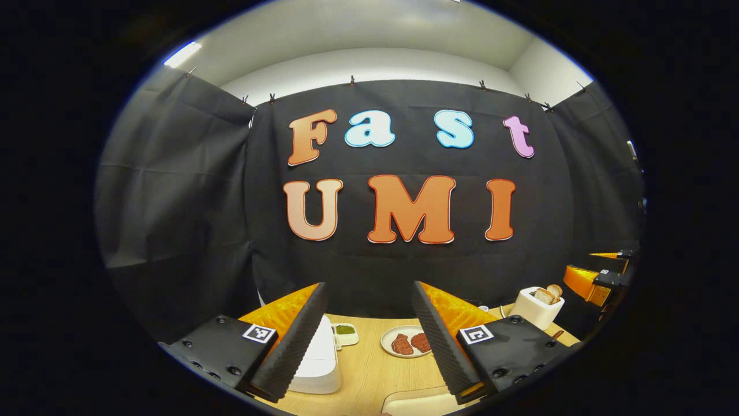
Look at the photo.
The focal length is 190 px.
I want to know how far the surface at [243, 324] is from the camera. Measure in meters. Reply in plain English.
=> The z-distance from the camera to the surface at [243, 324] is 0.060m.
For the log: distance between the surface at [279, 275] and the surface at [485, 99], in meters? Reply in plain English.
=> The distance separating the surface at [279, 275] and the surface at [485, 99] is roughly 1.578m.
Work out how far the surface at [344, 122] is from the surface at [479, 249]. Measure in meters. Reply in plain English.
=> The distance separating the surface at [344, 122] and the surface at [479, 249] is roughly 0.896m.
